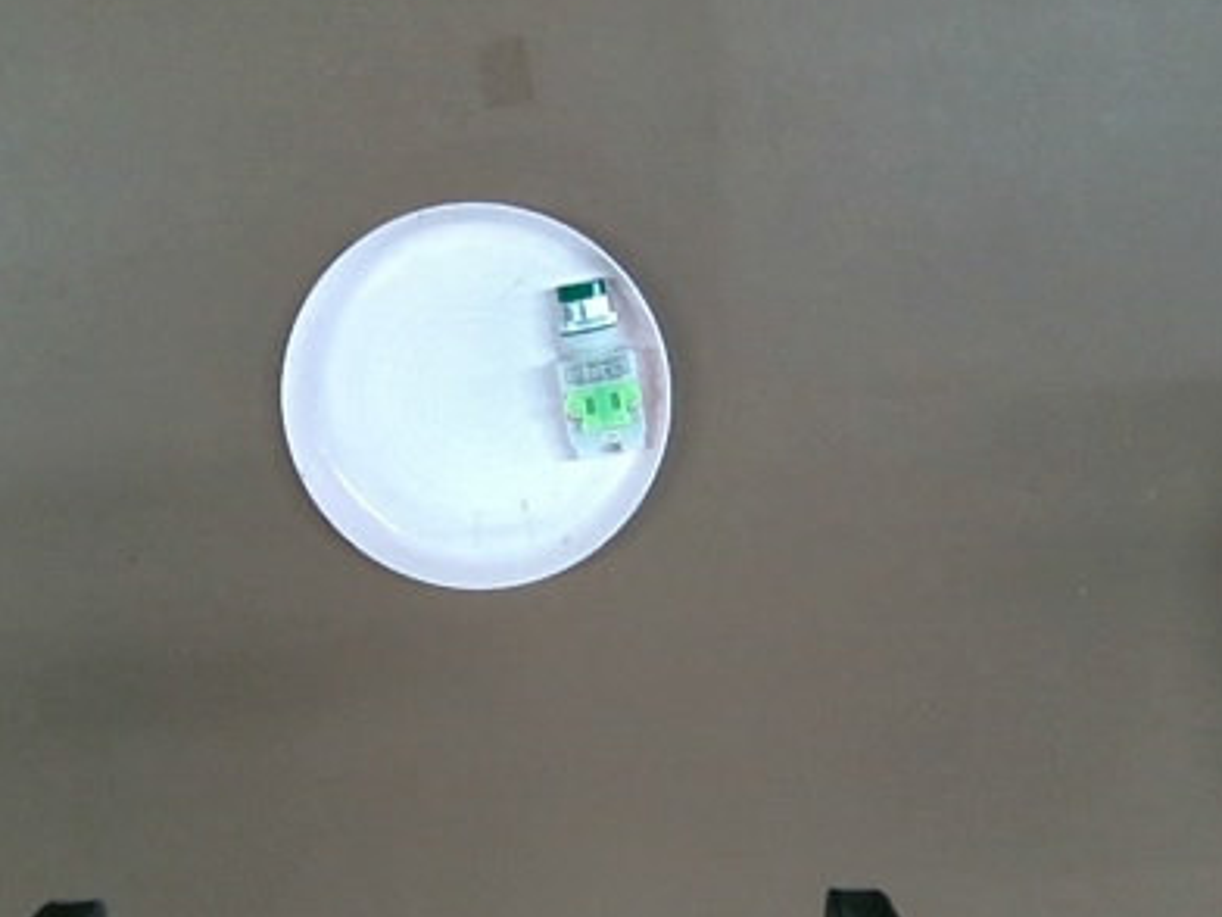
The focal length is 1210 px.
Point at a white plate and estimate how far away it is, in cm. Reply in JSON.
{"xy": [422, 410], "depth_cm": 59.0}
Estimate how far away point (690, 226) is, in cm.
57.8
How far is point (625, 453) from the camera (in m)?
0.590
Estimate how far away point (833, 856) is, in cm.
63.5
